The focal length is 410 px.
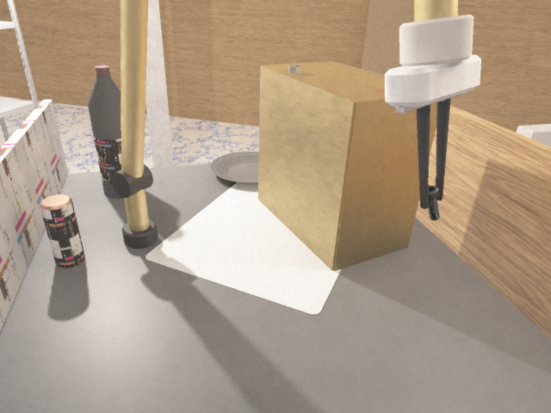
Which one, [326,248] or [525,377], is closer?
[525,377]

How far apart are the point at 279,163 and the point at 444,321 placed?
0.448 metres

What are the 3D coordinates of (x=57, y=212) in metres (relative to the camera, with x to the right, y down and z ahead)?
(-0.382, 0.011, 0.706)

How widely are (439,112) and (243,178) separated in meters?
0.724

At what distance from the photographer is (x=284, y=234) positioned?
89.6 cm

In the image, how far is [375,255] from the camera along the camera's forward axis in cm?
82.9

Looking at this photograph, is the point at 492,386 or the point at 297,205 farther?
the point at 297,205

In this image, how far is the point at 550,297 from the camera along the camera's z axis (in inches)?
33.53

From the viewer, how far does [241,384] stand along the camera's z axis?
560 millimetres

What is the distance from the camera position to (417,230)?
936mm

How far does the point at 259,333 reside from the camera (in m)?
0.642

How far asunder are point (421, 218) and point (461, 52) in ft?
3.024

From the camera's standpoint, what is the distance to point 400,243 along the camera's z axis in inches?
33.54

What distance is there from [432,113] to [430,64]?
1.103ft

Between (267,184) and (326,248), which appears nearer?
(326,248)

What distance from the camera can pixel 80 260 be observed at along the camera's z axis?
772mm

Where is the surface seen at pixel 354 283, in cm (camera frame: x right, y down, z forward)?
(14.7, 14.4, 76.0)
